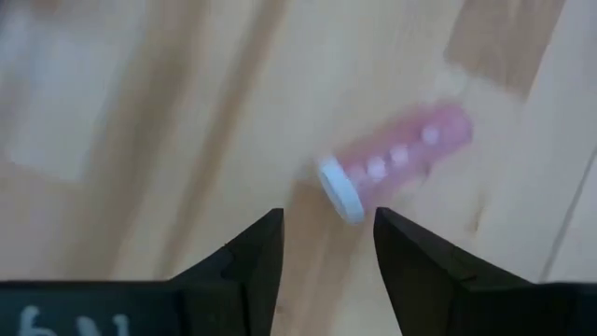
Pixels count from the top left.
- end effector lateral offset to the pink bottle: right 2.9 centimeters
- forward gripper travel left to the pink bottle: 3.6 centimeters
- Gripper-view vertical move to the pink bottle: up
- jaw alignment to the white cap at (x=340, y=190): right 0.5 centimeters and up 0.5 centimeters
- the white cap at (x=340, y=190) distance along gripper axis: 1.6 centimeters
